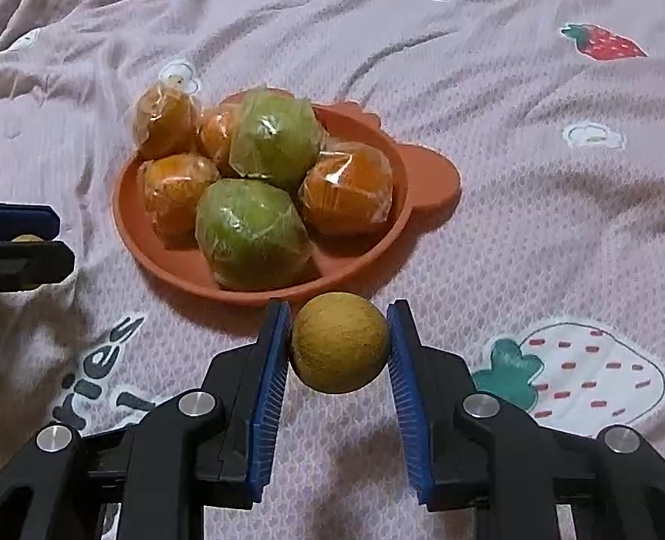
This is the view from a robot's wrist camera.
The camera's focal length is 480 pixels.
Give me the depth of the spot at <407, 380>. Answer in cm.

9.3 cm

does the spot at <457, 335> sit further than 10 cm away from the lens
True or false?

true

Checking: how far is the spot at <366, 507> from my camera right now? Answer in cm.

14.1 cm

